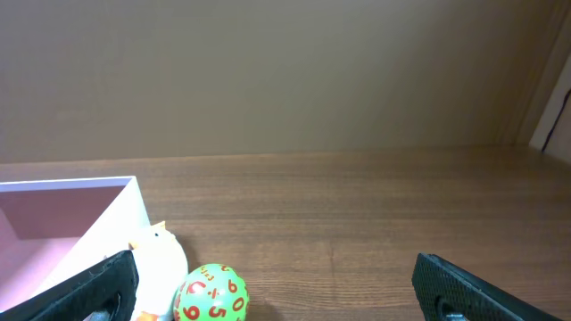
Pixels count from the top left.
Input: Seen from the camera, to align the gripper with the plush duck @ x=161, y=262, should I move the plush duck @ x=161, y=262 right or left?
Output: right
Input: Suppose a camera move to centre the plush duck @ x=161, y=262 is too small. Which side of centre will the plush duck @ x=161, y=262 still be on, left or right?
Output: left
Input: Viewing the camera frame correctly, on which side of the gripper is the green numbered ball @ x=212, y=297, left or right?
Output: left
